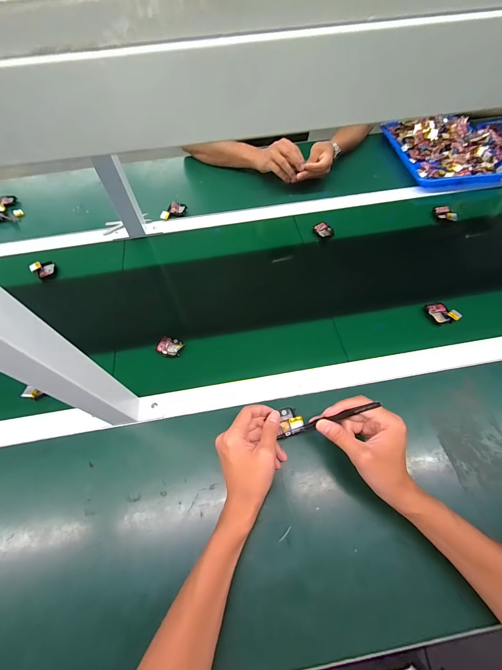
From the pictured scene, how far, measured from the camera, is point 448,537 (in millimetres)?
304

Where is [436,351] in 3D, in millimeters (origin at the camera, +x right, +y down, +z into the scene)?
(516, 46, 769)

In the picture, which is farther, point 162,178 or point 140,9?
point 162,178

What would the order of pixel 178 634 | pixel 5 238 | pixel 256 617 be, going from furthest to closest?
pixel 5 238 → pixel 256 617 → pixel 178 634

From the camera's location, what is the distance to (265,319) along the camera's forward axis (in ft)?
3.031

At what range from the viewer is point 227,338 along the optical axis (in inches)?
25.98

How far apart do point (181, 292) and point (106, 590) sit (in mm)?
710

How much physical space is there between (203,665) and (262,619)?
75mm

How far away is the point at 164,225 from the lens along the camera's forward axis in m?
0.673

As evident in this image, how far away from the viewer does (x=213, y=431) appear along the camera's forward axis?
426 mm

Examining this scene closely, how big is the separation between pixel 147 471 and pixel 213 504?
4.28 inches

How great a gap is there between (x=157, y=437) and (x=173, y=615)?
0.201 meters

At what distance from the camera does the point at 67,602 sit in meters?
0.334

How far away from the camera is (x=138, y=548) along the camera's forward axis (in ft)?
1.163

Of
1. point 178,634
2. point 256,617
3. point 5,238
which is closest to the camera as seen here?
point 178,634

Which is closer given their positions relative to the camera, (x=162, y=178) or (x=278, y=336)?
(x=278, y=336)

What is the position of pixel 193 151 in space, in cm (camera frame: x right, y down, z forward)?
(-16.5, -52.2, 78.9)

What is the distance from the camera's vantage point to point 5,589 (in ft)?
1.107

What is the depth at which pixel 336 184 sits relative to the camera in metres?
0.756

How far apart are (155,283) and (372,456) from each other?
717mm

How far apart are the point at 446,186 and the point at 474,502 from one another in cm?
70.6

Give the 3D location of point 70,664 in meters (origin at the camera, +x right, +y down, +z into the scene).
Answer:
(-0.199, 0.363, 0.305)

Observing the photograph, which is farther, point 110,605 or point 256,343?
point 256,343
